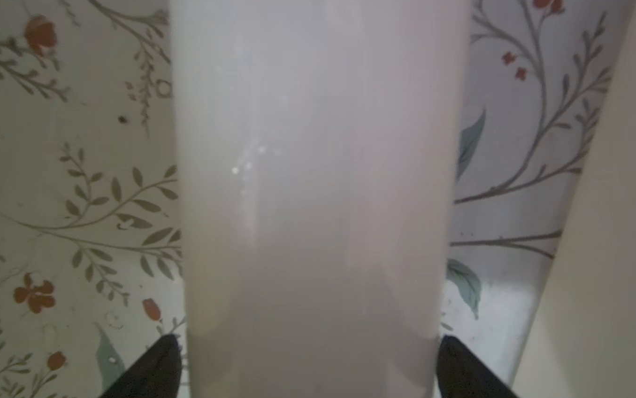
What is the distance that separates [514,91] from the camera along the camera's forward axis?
109 millimetres

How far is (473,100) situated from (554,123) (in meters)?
0.030

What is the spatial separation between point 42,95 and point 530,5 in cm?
17.2

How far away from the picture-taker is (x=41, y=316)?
0.424ft

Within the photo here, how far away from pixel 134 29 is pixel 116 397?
10.3 cm

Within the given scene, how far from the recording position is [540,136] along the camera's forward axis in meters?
0.113

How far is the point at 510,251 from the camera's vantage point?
0.402 ft

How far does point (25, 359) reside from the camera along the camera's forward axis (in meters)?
0.134

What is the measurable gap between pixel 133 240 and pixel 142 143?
0.118 feet

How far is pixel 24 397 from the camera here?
0.138 metres

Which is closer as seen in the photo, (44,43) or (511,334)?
(44,43)

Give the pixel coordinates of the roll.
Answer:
(316,120)

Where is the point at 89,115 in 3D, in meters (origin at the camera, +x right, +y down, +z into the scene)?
(-0.083, -0.028, 0.110)

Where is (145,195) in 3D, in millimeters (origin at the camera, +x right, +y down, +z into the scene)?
(-65, -2, 117)

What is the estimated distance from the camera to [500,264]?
124 mm

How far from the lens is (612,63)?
107 mm
